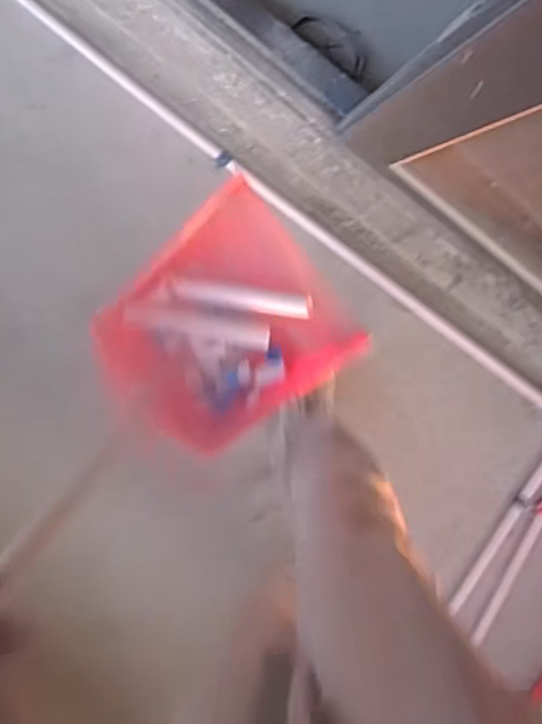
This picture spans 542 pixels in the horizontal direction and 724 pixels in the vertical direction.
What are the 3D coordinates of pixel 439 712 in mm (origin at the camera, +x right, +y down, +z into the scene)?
(137, 284, 616)

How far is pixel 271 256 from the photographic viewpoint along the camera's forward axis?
86.6cm

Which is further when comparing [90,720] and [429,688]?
[90,720]

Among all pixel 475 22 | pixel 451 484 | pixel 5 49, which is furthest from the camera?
pixel 451 484

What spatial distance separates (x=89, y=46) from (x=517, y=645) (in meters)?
1.376

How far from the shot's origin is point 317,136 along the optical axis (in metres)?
1.214

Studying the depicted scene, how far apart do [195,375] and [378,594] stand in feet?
1.093

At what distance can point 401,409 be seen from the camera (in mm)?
1409

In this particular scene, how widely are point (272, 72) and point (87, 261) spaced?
0.472 meters

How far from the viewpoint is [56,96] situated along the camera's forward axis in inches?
47.97

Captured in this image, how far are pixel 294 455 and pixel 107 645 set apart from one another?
0.484m

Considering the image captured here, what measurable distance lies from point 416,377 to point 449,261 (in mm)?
241

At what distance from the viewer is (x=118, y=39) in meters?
1.203

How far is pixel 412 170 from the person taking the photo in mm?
1106

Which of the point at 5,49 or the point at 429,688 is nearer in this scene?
the point at 429,688

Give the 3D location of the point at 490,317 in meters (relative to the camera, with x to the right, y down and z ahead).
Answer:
(0.409, -0.089, 1.335)

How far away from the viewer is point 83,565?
1.313m

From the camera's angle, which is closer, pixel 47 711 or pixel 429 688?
pixel 429 688

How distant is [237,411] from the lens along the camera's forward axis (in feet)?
2.983

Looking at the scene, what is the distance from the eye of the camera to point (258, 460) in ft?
3.943

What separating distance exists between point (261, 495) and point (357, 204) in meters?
0.542

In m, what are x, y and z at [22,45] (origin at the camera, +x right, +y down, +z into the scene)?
(-0.449, -0.572, 1.209)

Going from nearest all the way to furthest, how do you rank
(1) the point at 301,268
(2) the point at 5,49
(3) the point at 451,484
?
(1) the point at 301,268
(2) the point at 5,49
(3) the point at 451,484
